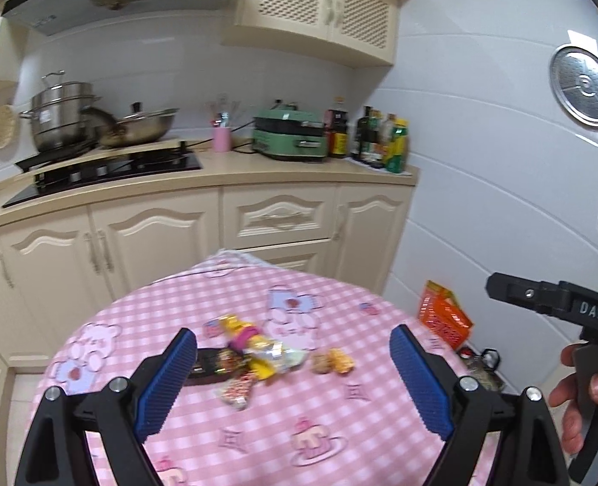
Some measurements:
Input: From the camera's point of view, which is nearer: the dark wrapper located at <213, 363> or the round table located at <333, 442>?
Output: The round table
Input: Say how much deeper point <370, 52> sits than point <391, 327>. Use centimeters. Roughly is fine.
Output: 59 cm
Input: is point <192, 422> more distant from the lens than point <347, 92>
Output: No
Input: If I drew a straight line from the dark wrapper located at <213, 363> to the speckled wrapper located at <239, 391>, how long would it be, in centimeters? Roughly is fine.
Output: 4 cm
